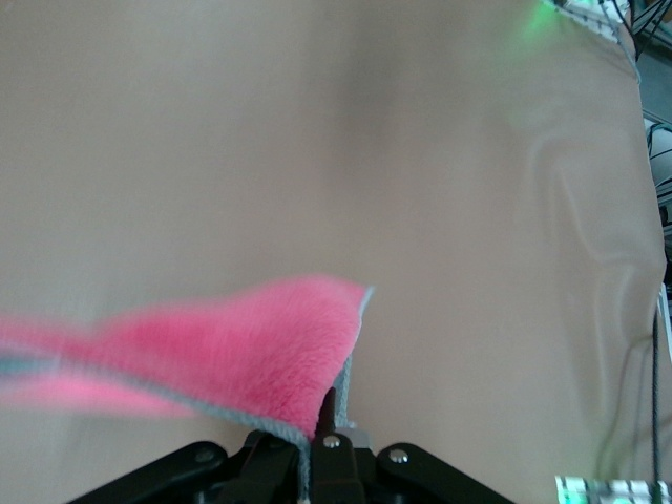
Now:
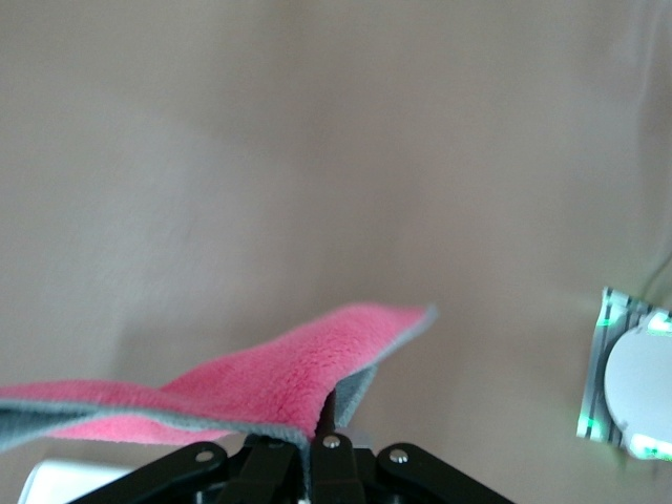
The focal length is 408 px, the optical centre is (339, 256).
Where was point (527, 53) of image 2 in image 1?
[436, 245]
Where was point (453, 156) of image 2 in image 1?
[374, 389]
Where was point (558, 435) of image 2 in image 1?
out of view
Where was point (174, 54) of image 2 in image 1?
[29, 368]
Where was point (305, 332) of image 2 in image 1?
moved
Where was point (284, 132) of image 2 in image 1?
[175, 425]
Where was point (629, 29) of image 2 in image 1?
[528, 194]
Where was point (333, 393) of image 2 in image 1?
on the gripper
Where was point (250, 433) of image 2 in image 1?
on the gripper
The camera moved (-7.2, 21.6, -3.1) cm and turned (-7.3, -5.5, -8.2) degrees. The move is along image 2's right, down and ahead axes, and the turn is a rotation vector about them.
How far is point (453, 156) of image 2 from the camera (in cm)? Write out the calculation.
Match in image 1: (374, 389)
Lens distortion: small
Corrected for the turn = (374, 389) rotated by (7.3, 5.5, 8.2) degrees = (397, 341)
Shift in y = 341 - 156 = 185 px
Pixels from centre = 341 - 256 = 85 px
Depth = (focal length × move down - pixels from centre × move ahead) / shift = (408 × 21.6 - 85 × (-3.1)) / 185 = (8812.8 - (-263.5)) / 185 = 9076.3 / 185 = 49.1 cm
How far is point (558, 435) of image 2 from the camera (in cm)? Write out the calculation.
Match in image 1: out of view, so can't triangulate
Depth ≈ 49.4 cm
